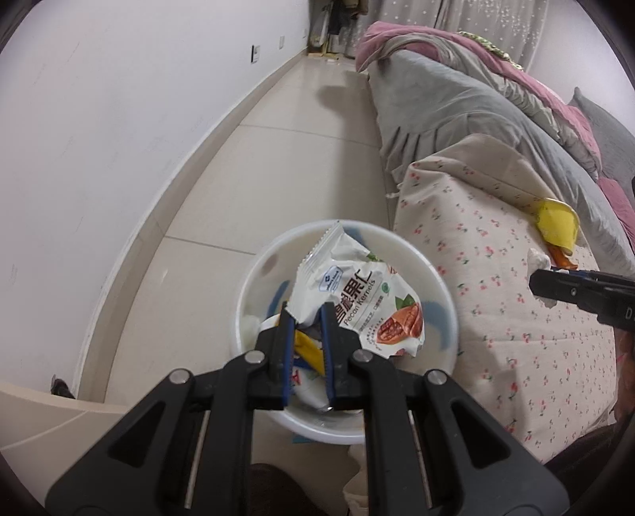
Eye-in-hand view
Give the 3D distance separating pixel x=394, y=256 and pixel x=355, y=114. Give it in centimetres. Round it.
Roughly 107 cm
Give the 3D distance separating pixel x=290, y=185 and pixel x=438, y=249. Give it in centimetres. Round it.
Roughly 53 cm
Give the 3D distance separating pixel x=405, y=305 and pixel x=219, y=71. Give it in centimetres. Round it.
Roughly 84 cm
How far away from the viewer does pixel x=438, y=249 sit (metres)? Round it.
Roughly 0.23 m
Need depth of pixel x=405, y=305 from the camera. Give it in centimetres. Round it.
Roughly 15 cm
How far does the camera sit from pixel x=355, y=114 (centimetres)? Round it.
Roughly 105 cm
